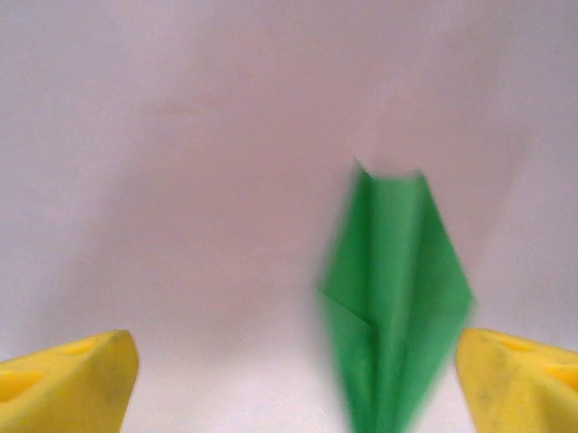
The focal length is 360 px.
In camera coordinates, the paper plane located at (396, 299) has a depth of 24.6 cm.
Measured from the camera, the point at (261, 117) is 27.5 cm away.
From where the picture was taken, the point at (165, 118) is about 27.1 cm away.
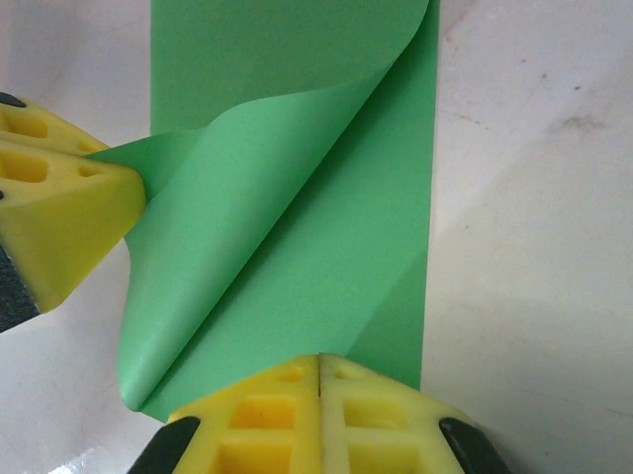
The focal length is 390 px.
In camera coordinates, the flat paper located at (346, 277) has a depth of 9.0 cm.
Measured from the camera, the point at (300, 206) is 9.7 cm away.
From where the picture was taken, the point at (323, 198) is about 9.3 cm away.
